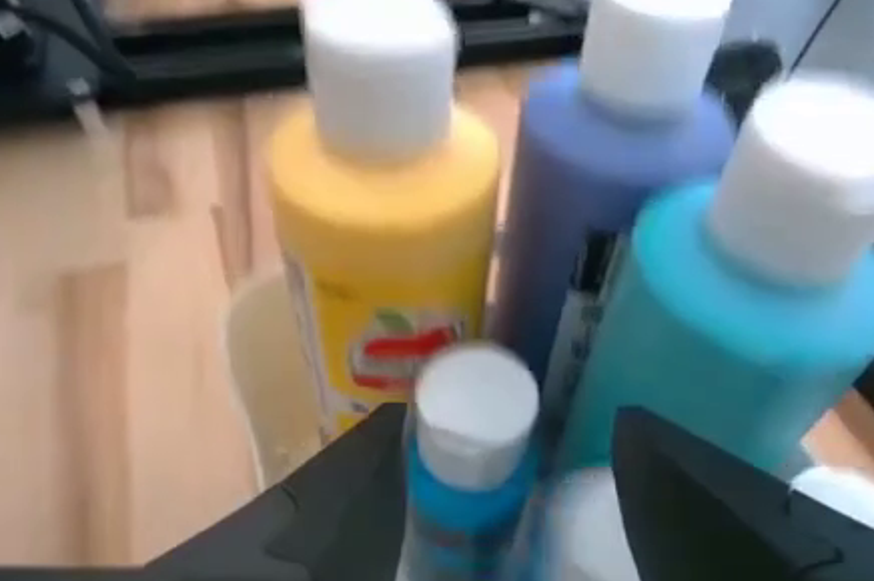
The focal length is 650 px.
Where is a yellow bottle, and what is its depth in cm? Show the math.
Location: (381, 157)
Opposite edges: (275, 212), (494, 212)
Span in pixels = 494 - 275 = 219 px
Physical span ≈ 4.4 cm
Distance from the camera = focal length × physical span / span in pixels = 650 × 4.4 / 219 = 13.1 cm
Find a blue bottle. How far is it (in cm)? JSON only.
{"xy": [748, 325], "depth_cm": 10.5}
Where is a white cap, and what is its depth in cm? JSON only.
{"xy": [832, 153], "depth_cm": 9.7}
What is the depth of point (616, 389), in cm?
13.1
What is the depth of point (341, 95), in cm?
11.8
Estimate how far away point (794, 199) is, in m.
0.097
